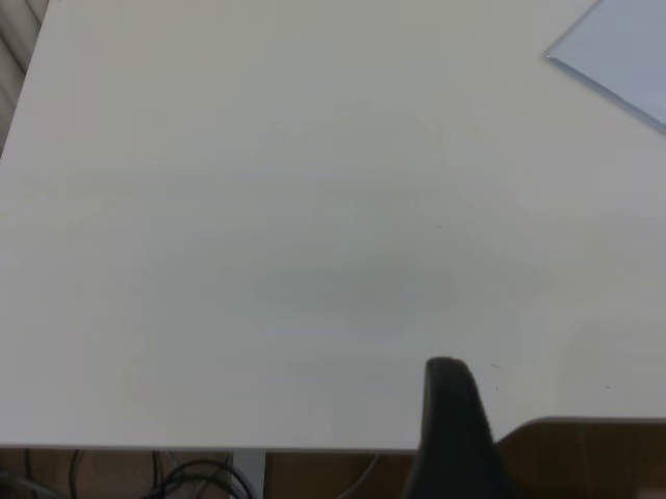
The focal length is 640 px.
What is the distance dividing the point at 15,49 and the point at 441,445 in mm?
787

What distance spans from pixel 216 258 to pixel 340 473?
84.3 centimetres

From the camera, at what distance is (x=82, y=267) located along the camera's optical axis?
20.07 inches

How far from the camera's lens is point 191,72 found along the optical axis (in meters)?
0.59

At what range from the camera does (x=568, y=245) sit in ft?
1.68

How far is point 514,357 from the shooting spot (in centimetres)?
47.4

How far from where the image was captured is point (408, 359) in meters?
0.47

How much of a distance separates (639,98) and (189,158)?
398 mm

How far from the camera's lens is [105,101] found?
1.902 ft

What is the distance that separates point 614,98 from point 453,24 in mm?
163

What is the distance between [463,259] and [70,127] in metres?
0.36

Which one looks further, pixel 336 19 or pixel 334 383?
pixel 336 19

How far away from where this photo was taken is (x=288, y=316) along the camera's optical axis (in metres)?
0.49

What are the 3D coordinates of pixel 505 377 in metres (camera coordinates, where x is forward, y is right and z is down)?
(0.467, 0.120, 0.088)

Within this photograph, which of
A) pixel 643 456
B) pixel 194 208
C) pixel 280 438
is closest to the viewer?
pixel 280 438

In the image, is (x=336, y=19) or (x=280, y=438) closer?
(x=280, y=438)

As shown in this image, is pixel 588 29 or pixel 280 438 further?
pixel 588 29

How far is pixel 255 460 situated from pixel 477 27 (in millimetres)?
938

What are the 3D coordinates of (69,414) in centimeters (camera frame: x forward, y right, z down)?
(46.0, -19.4, 11.3)

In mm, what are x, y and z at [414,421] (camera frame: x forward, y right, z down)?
(100, 12, 26)

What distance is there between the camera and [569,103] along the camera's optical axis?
569 mm

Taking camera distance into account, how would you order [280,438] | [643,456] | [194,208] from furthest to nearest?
[643,456] → [194,208] → [280,438]

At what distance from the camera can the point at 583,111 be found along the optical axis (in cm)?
56.5
